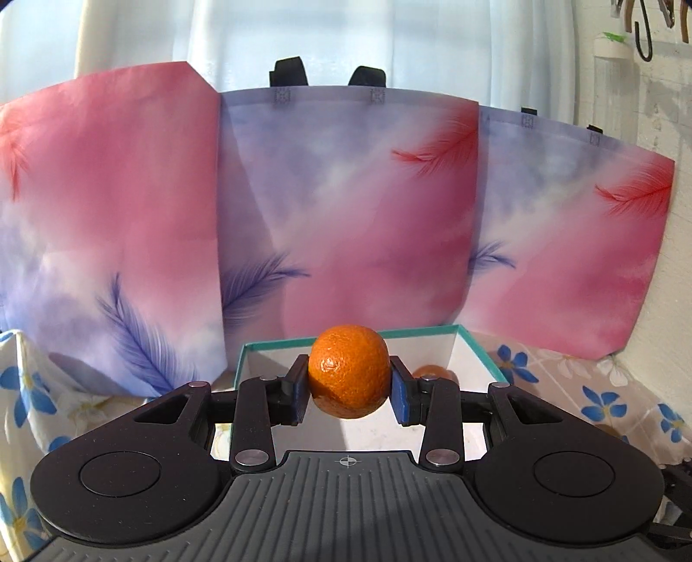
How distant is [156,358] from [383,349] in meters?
0.40

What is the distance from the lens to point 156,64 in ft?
0.89

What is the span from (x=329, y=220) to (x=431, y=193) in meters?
0.15

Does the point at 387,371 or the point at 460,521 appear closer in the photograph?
the point at 460,521

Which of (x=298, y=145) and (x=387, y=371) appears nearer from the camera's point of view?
(x=387, y=371)

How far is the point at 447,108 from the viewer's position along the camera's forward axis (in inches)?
15.38

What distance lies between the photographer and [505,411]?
73mm

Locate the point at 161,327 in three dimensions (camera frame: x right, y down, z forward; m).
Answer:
(-0.250, 0.057, 0.386)

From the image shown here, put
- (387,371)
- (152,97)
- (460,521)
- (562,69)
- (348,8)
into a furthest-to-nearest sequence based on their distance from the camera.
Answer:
(562,69)
(348,8)
(152,97)
(387,371)
(460,521)

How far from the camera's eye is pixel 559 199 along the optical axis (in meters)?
0.44

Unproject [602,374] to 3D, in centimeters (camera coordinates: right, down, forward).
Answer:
(47.7, 16.7, 44.5)

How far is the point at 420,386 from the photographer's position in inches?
4.15

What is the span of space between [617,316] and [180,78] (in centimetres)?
76.6

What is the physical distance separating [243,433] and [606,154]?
0.59 meters

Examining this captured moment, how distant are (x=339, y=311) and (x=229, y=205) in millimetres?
229

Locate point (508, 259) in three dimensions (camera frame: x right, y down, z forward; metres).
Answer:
(0.283, -0.045, 0.513)

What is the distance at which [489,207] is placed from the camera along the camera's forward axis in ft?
1.62

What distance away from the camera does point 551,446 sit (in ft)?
0.18

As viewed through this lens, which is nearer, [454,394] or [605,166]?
[454,394]

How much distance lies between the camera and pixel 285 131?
1.197 ft

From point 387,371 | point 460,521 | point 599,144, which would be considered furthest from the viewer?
point 599,144

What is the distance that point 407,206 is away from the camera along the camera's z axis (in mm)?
451

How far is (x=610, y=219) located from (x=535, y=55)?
349 millimetres
